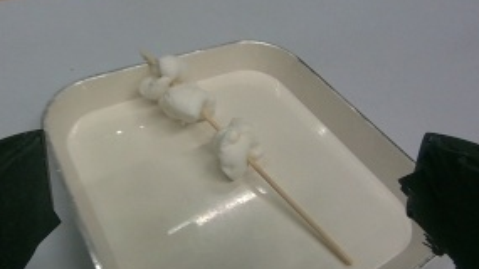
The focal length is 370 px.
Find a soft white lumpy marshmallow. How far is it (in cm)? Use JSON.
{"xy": [185, 101], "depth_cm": 19.2}
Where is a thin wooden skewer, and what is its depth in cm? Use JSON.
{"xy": [326, 241], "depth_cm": 16.0}
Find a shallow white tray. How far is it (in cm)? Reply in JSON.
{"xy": [214, 263], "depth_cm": 15.0}
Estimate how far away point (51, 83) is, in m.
0.212
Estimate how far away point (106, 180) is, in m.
0.170
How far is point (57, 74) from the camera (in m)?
0.217
